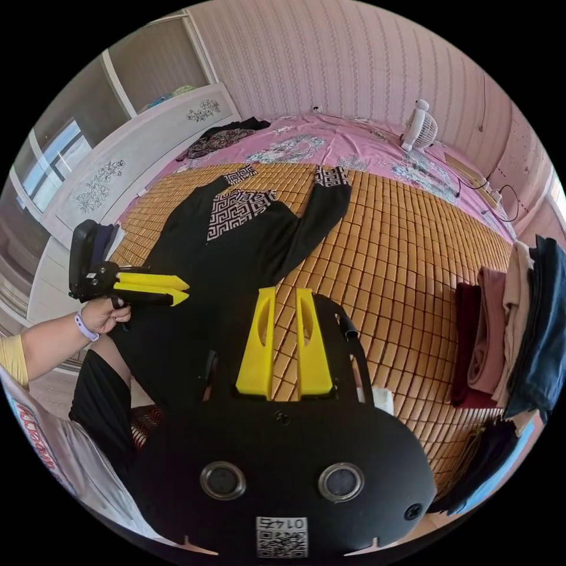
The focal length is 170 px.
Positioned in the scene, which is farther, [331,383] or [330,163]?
[330,163]

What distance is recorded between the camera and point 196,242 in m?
0.355

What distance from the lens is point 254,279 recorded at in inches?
11.49

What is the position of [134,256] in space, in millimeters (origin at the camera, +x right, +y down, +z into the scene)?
(-498, -111, 420)

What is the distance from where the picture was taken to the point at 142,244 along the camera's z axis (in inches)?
17.02

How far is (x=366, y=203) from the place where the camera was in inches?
13.13

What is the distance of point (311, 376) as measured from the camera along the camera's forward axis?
0.062 metres

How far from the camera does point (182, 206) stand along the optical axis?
0.407 meters

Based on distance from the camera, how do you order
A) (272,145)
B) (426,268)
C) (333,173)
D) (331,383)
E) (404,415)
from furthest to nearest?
(272,145)
(333,173)
(426,268)
(404,415)
(331,383)

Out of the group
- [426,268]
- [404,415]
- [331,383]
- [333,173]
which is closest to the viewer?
[331,383]

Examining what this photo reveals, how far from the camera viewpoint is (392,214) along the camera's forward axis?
1.024ft

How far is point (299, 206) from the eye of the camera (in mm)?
360

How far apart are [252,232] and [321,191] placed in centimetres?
19.3

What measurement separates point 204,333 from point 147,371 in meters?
0.170

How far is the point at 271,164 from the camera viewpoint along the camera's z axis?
48.3cm

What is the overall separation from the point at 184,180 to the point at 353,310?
83.9 centimetres

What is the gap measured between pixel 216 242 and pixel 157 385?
0.325 meters

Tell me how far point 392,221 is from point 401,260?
105 mm

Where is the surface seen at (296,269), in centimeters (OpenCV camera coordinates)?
(2.5, -3.5, 29.1)

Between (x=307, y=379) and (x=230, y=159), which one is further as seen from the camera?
(x=230, y=159)

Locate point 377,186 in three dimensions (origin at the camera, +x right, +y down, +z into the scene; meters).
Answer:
(0.258, -0.278, 0.357)

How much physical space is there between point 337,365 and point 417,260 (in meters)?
0.321

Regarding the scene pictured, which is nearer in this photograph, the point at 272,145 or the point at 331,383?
the point at 331,383
